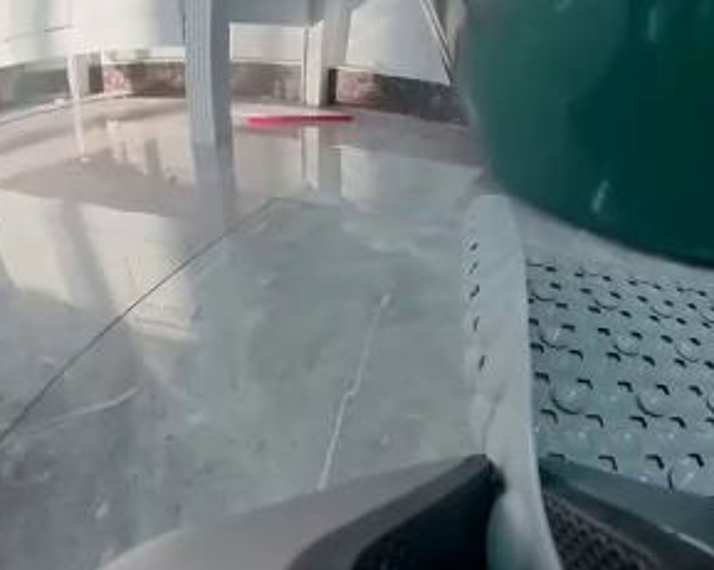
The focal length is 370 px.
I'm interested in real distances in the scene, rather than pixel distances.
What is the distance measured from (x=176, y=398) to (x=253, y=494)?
7.3 centimetres

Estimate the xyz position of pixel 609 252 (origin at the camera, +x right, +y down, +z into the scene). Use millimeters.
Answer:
(261, -34, 332)

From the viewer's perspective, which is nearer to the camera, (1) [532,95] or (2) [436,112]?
(1) [532,95]

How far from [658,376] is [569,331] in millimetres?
69

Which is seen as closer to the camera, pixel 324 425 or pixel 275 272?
pixel 324 425

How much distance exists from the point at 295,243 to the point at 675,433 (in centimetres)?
32.1

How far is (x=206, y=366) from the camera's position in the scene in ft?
0.731

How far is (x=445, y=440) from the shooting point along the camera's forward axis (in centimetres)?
17.3

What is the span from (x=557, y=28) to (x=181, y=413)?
0.406m

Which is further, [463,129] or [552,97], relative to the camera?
[463,129]

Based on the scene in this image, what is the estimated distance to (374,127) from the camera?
757 mm

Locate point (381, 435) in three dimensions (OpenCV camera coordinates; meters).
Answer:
(0.009, 0.073, 0.180)

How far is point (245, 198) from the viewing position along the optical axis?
0.428 meters

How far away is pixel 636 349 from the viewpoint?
20.7cm

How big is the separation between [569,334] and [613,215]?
208mm

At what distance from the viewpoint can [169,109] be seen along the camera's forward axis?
0.886 metres

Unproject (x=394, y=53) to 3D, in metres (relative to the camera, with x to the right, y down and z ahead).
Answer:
(0.057, -0.552, 0.822)

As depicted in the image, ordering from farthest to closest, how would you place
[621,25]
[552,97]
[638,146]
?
[552,97] → [638,146] → [621,25]

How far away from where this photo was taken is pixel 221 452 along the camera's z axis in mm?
176

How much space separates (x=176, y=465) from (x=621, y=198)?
0.428m

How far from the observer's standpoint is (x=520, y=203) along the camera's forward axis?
44.0 cm

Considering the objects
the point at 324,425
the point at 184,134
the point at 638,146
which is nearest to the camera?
the point at 324,425

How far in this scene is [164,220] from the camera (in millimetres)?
383
